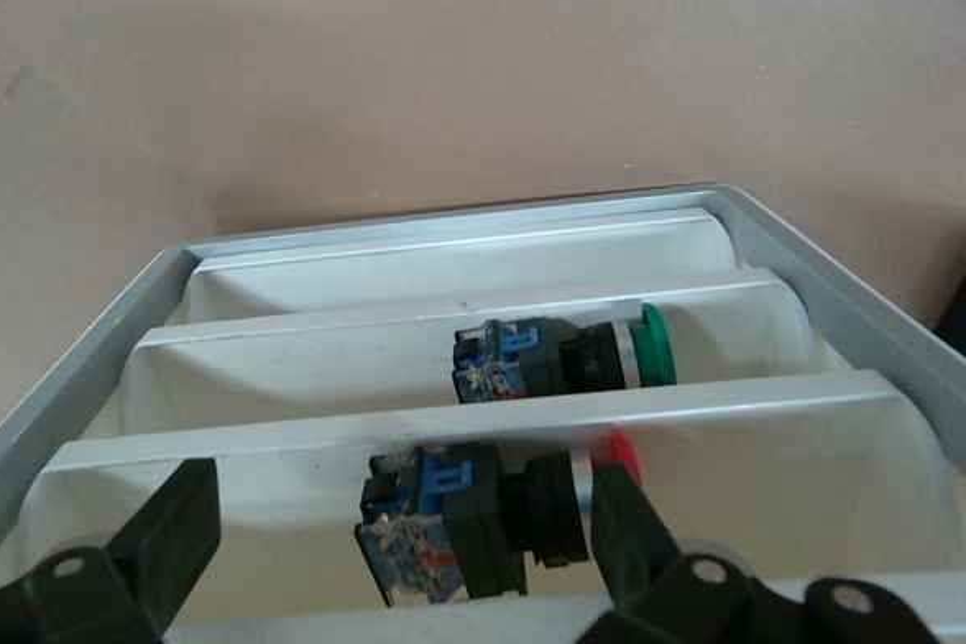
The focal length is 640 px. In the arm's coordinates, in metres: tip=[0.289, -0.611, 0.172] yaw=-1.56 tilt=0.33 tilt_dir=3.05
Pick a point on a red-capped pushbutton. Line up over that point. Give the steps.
Red-capped pushbutton: pixel (482, 521)
Spot straight below the gripper: (410, 457)
Offset right in the image ≈ 0.020 m
Offset up in the image ≈ -0.006 m
Image right, in the arm's axes = (cos(yaw), sin(yaw)) = (cos(-1.56), sin(-1.56)) = (0.011, -1.000)
Image up, in the arm's axes = (-sin(yaw), cos(yaw)) = (1.000, 0.011)
Move = offset right × image right + offset up × image up = 0.020 × (0.011, -1.000) + (-0.006) × (1.000, 0.011) = (-0.006, -0.020) m
Target = tip + move = (0.289, -0.611) + (-0.006, -0.020) = (0.283, -0.631) m
Length of the move = √((-0.006)² + (-0.020)²) = 0.021 m
Lined up before the move (within 0.02 m)? 0.021 ≥ 0.02, so no
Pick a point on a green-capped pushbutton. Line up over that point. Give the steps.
Green-capped pushbutton: pixel (564, 357)
Spot straight below the gripper: (410, 457)
Offset right in the image ≈ 0.051 m
Offset up in the image ≈ -0.003 m
Image right, in the arm's axes = (cos(yaw), sin(yaw)) = (cos(-1.56), sin(-1.56)) = (0.011, -1.000)
Image up, in the arm's axes = (-sin(yaw), cos(yaw)) = (1.000, 0.011)
Move = offset right × image right + offset up × image up = 0.051 × (0.011, -1.000) + (-0.003) × (1.000, 0.011) = (-0.002, -0.051) m
Target = tip + move = (0.289, -0.611) + (-0.002, -0.051) = (0.287, -0.662) m
Length of the move = √((-0.002)² + (-0.051)²) = 0.051 m
Lined up before the move (within 0.02 m)? 0.051 ≥ 0.02, so no
